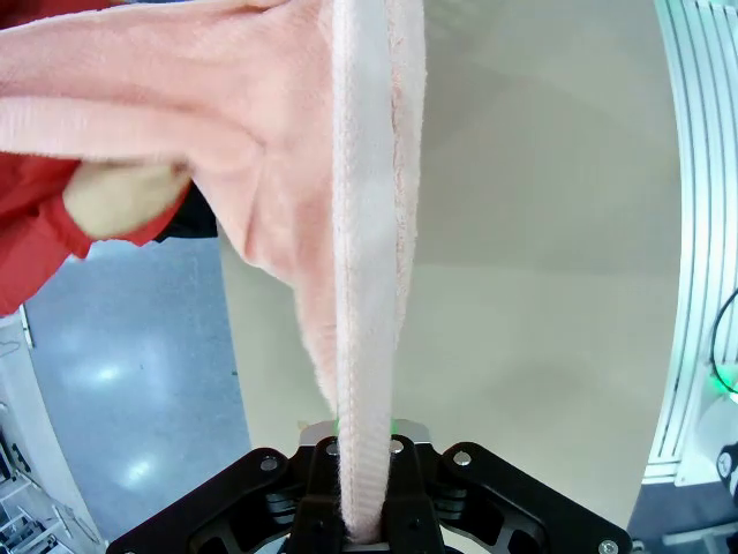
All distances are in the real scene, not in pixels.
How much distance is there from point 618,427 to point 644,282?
7.52 inches

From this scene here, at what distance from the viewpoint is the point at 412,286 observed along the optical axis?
49.4 centimetres

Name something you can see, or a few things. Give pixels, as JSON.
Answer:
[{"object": "red sleeve", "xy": [35, 260]}]

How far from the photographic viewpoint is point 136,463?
2158mm

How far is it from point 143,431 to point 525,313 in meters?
2.304

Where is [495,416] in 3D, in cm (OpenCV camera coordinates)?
(16.1, 16.8, 49.7)

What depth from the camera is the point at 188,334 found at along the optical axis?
1.766m

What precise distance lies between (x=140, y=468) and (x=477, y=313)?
253.9 cm

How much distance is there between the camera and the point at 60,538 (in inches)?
120.41

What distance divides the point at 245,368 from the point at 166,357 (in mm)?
1497

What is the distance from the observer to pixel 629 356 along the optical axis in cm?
43.0

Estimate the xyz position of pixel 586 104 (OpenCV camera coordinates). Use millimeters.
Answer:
(241, -198, 389)

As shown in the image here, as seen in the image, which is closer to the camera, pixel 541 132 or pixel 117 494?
pixel 541 132

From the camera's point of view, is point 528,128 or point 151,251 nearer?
point 528,128

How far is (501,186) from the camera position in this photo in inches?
17.32

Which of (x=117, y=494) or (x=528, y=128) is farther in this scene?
(x=117, y=494)

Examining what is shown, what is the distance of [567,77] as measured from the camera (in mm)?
389

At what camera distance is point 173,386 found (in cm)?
187.6
